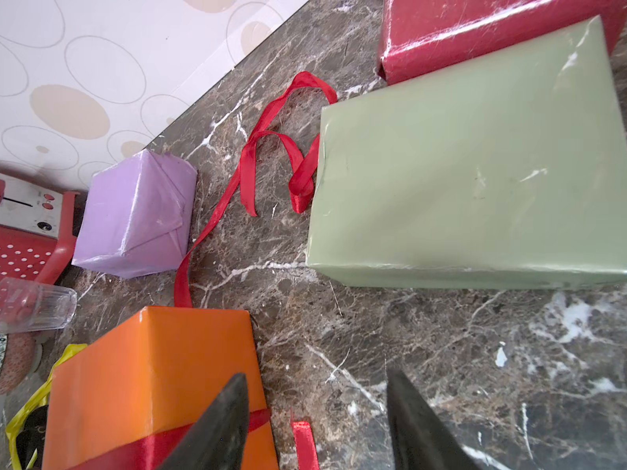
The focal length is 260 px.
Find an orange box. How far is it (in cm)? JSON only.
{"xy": [141, 383], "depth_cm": 17.1}
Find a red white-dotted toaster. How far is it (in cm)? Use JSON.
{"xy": [7, 220], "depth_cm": 44.9}
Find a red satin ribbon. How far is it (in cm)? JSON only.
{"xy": [304, 166], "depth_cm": 28.9}
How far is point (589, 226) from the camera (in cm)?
12.1
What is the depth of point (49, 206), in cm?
52.2
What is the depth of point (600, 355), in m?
0.153
